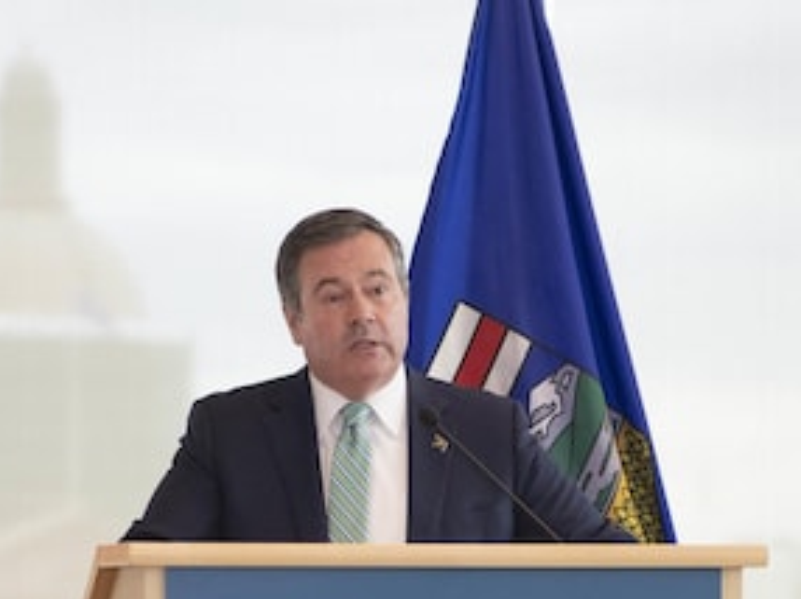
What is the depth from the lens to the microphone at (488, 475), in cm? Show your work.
Edge pixels: (420, 411), (551, 541)
Physical span across the line of sight ≈ 28.7 cm
Apparent span = √((551 − 420)² + (541 − 411)²) = 185 px
Focal length ≈ 5200 px
Depth = focal length × physical span ÷ apparent span = 5200 × 28.7 ÷ 185 = 806.7 cm
